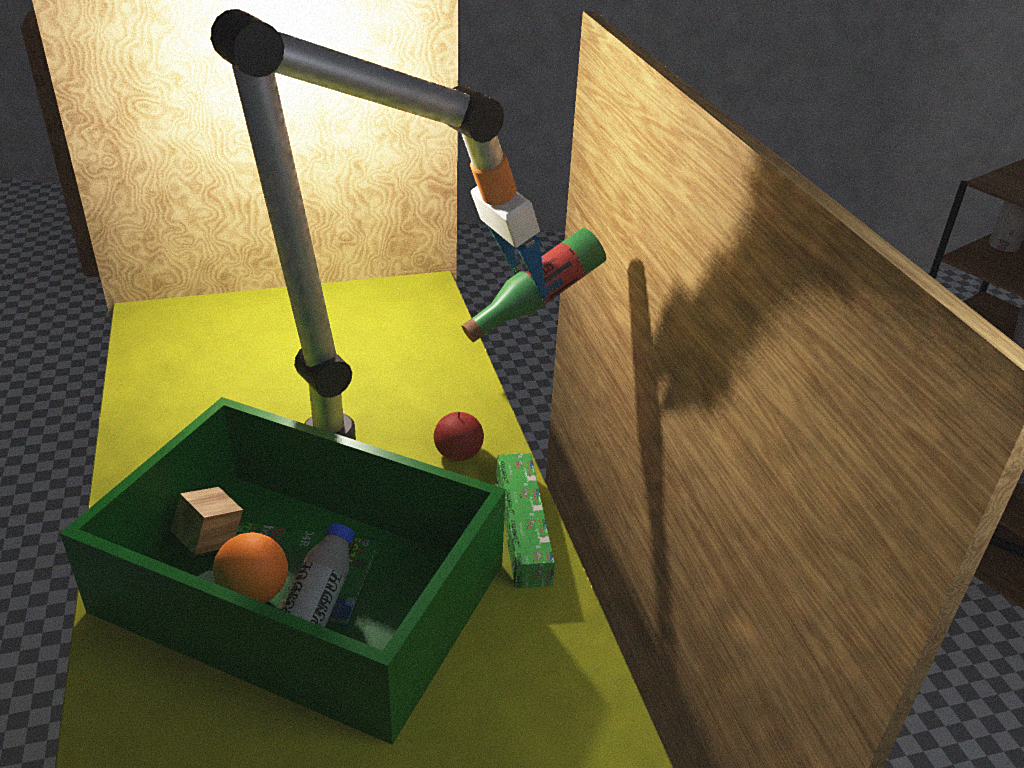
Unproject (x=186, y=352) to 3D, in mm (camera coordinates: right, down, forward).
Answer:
(-496, -48, 1436)

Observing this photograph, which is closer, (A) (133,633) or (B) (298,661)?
(B) (298,661)

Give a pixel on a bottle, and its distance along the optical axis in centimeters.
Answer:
(321,577), 98.7 centimeters

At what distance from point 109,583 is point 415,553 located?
0.332 meters

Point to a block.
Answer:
[206, 519]

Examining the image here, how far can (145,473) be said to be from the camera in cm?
103.6

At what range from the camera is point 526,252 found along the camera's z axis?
1.252 metres

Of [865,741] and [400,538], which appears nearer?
[865,741]

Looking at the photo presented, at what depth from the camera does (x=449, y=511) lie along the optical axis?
3.523ft

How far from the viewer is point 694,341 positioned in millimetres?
1245

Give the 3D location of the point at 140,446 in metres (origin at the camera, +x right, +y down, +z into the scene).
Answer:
(-0.495, 0.083, 1.253)

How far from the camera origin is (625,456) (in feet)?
5.101

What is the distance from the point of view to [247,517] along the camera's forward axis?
3.769 ft

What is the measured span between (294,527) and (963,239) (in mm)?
3140

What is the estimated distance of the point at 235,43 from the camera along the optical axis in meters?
0.897

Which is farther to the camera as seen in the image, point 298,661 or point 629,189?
point 629,189

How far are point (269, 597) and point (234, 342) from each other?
58.2 centimetres

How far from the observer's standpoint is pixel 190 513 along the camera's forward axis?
1054 mm

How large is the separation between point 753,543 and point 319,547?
1.717 ft
